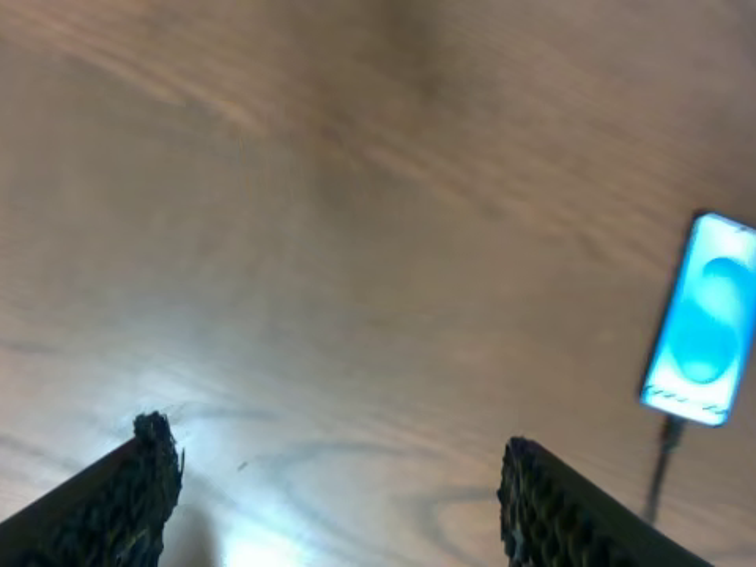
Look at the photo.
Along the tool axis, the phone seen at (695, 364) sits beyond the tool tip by 258mm.
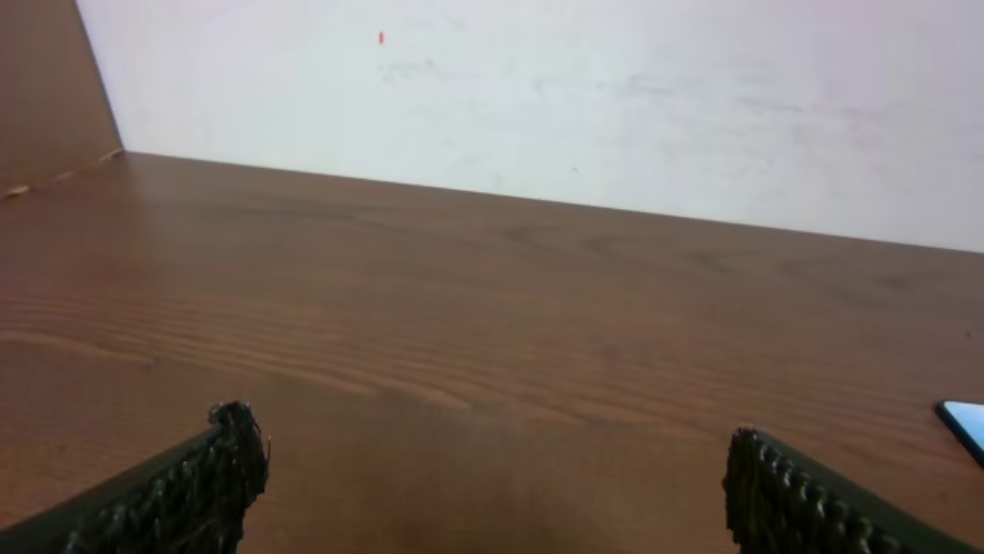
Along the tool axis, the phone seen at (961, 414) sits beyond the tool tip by 196mm.
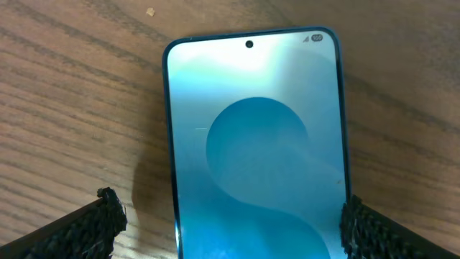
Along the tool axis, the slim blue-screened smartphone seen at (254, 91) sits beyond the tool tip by 25mm.
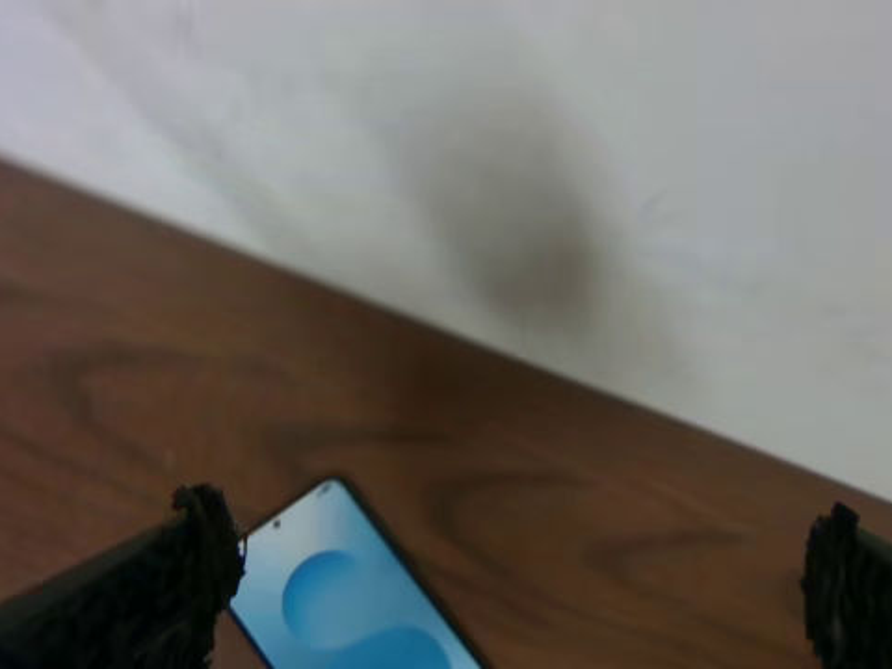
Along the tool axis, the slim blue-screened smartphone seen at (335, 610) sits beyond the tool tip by 129mm.
